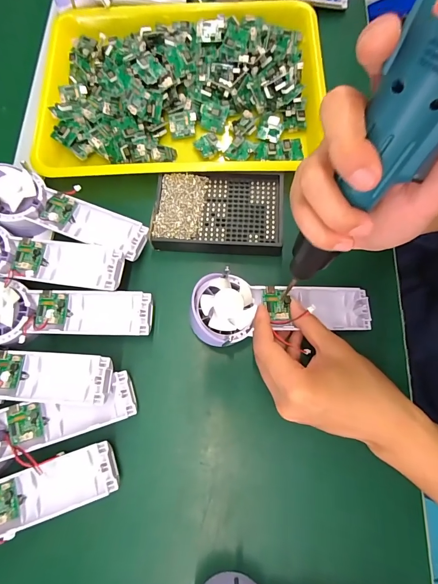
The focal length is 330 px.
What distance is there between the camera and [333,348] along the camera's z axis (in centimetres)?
27.2

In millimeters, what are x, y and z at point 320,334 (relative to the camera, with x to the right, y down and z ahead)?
(86, 38, 283)

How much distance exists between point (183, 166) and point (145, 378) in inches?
8.89

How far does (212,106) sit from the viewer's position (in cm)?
39.2

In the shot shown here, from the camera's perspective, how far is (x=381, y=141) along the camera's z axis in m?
0.162

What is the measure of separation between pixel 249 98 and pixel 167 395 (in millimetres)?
347

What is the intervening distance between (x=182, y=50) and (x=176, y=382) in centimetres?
36.9

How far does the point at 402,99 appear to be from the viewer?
14.6 centimetres

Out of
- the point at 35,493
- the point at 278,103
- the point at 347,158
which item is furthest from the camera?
the point at 278,103

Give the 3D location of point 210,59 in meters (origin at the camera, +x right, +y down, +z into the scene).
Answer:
(-0.011, -0.282, 0.406)

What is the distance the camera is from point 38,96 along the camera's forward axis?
0.385 meters

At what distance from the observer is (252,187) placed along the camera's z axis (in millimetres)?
369

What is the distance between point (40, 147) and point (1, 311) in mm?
192

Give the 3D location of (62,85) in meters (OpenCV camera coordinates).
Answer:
(-0.194, -0.254, 0.407)

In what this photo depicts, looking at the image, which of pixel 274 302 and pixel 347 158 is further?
pixel 274 302

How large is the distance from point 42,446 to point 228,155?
353 millimetres

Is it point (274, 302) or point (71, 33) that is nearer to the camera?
point (274, 302)

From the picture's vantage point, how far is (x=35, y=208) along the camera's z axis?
338 millimetres

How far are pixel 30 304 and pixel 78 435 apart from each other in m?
0.133

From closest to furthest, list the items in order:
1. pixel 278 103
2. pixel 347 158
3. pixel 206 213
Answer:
pixel 347 158, pixel 206 213, pixel 278 103

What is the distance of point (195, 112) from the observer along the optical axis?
393 mm

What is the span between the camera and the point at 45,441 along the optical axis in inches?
10.95

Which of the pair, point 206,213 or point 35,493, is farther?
point 206,213
